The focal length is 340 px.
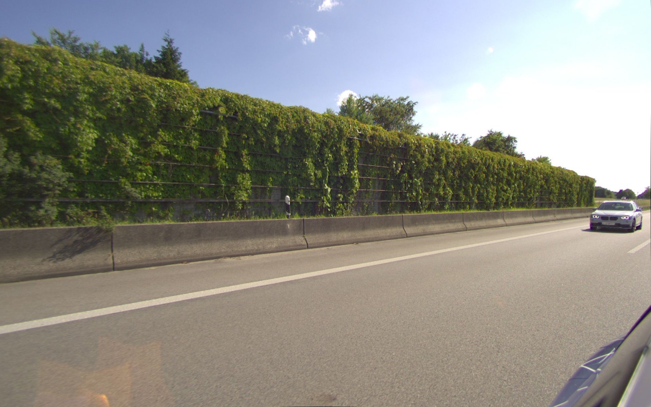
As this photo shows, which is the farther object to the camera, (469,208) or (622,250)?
(469,208)

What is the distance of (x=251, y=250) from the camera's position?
882cm

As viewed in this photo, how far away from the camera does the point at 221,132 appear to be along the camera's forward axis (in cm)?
1007

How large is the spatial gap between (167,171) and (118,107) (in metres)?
1.91

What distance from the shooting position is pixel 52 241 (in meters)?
6.31

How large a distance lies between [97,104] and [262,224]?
15.9ft

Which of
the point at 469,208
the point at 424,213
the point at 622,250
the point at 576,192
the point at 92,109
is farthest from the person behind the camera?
the point at 576,192

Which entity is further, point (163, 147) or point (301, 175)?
point (301, 175)

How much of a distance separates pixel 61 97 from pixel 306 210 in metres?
7.78

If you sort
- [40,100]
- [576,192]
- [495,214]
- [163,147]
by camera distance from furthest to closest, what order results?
1. [576,192]
2. [495,214]
3. [163,147]
4. [40,100]

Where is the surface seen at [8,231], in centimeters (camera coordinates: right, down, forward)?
(-551, 53, 593)

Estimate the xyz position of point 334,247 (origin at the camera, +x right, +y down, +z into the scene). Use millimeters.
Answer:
(399, 1414, 10463)

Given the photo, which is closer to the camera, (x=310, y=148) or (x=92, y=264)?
(x=92, y=264)

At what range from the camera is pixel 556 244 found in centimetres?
1139

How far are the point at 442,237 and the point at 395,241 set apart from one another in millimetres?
2686

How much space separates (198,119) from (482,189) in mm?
18225

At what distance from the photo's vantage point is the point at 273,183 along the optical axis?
11.6 m

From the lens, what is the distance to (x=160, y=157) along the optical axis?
926 centimetres

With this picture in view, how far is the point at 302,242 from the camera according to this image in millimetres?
9929

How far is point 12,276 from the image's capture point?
5.80 meters

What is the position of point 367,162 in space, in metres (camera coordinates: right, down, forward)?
(2.01, -1.54, 14.68)

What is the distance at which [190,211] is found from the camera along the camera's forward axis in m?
9.86

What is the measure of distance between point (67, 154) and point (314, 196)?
24.5 ft
